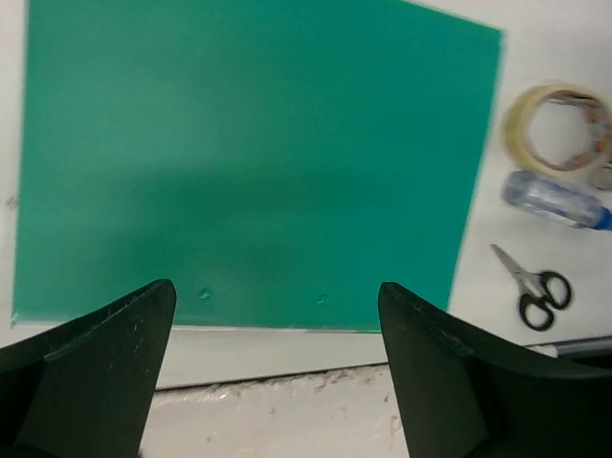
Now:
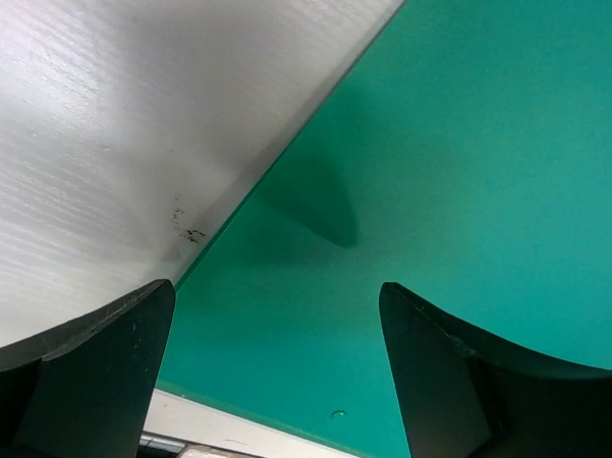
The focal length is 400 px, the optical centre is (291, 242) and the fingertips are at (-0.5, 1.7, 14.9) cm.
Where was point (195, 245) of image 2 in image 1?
[17, 209]
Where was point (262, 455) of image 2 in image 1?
[205, 381]
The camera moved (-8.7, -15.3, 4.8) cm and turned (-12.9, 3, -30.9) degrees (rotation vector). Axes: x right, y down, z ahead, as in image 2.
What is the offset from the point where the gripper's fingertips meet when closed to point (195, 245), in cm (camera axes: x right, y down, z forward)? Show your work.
Same point in image 1: (17, 209)
Lens distortion: small
Without the rotation = (17, 209) rotated by (12.9, -3, 30.9) degrees = (49, -48)
Disparity in y = -48 - 245 = -293 px
Pixels from centre = -48 - 242 = -290 px
Depth = (focal length · move down - pixels from centre · move ahead) / disparity = (400 · (-15.3) - (-290) · 4.8) / (-293) = (-6120 - (-1392)) / (-293) = -4728 / (-293) = 16.1 cm
Right of the camera = (x - centre x) · depth / focal length = (195 - 291) · 16.1 / 400 = -3.9 cm
Down from the camera = (y - centre y) · depth / focal length = (245 - 242) · 16.1 / 400 = 0.1 cm
From the fingertips = (right, down, depth) - fingertips = (-3.9, 0.1, 16.1) - (-0.5, 1.7, 14.9) = (-3.4, -1.6, 1.2) cm
Between the fingers? no
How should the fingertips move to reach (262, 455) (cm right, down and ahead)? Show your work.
Same point in image 1: (205, 381)
Lens distortion: small
Without the rotation = (205, 381) rotated by (12.9, -3, 30.9) degrees = (152, 225)
Disparity in y = 225 - 455 = -230 px
Pixels from centre = 225 - 242 = -17 px
Depth = (focal length · move down - pixels from centre · move ahead) / disparity = (400 · (-15.3) - (-17) · 4.8) / (-230) = (-6120 - (-81.6)) / (-230) = -6038.4 / (-230) = 26.3 cm
Right of the camera ≈ -1.9 cm
Down from the camera ≈ 14.2 cm
From the fingertips = (right, down, depth) - fingertips = (-1.9, 14.2, 26.3) - (-0.5, 1.7, 14.9) = (-1.4, 12.5, 11.4) cm
Between the fingers? no
